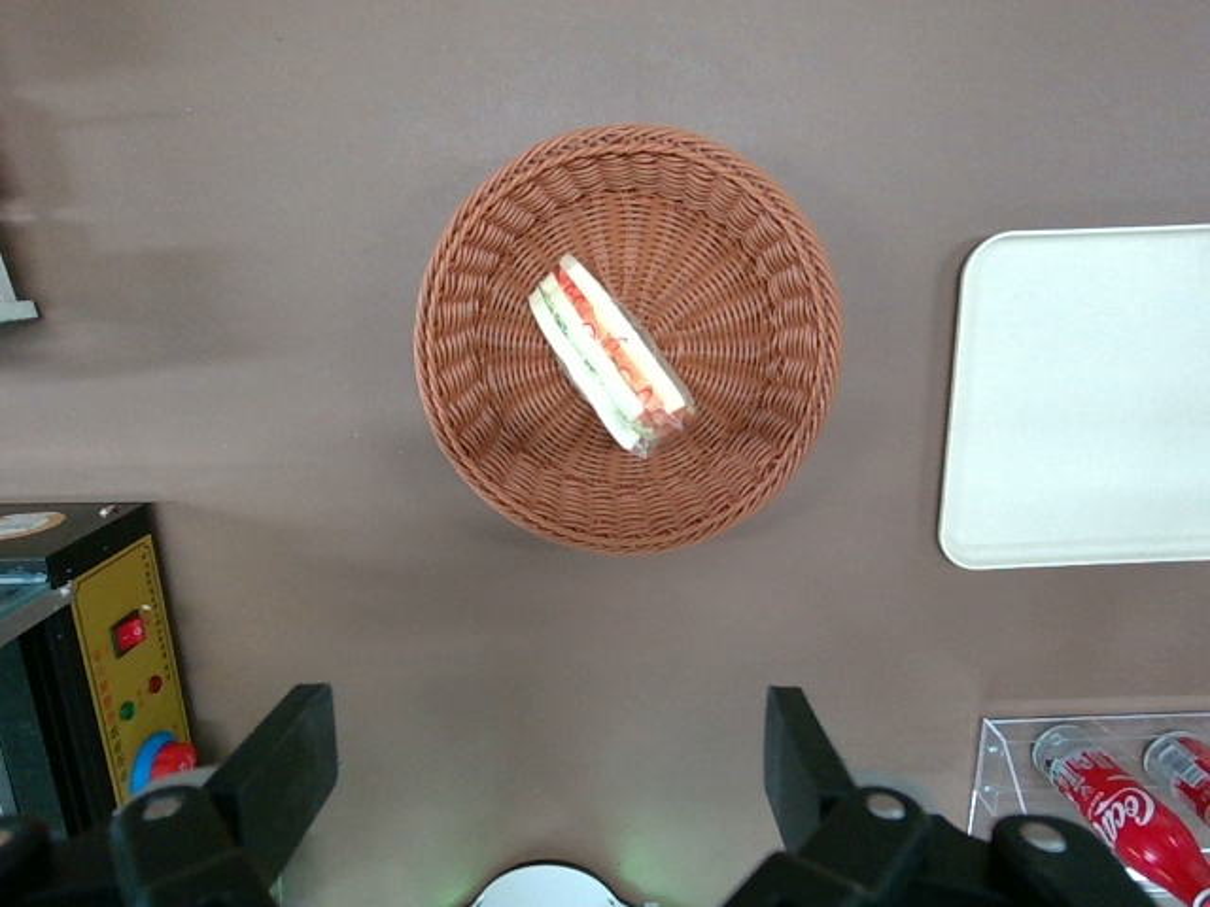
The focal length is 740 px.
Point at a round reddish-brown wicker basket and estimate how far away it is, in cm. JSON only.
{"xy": [755, 248], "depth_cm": 51.8}
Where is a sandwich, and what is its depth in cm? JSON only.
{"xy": [609, 354], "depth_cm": 46.6}
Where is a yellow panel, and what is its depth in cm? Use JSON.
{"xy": [97, 664], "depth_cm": 51.3}
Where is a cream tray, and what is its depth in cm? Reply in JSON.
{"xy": [1076, 397], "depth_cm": 57.1}
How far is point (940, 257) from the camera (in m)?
0.545
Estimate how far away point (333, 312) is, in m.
0.551
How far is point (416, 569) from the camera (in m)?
0.607
